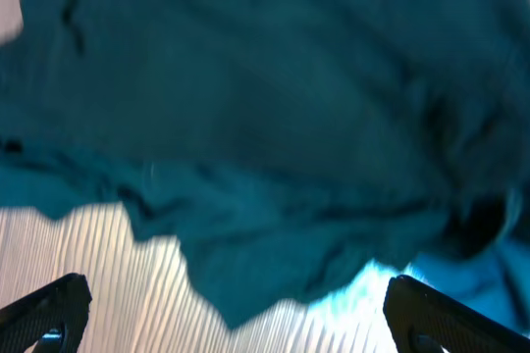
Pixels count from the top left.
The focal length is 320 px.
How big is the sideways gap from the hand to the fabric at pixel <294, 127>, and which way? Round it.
Probably 0.05 m right.
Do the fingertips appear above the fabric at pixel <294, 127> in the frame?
No.
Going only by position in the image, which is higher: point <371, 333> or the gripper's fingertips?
In the image, the gripper's fingertips appear higher than point <371, 333>.
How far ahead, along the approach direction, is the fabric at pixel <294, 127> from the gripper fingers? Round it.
Roughly 0.22 m ahead of the tips.
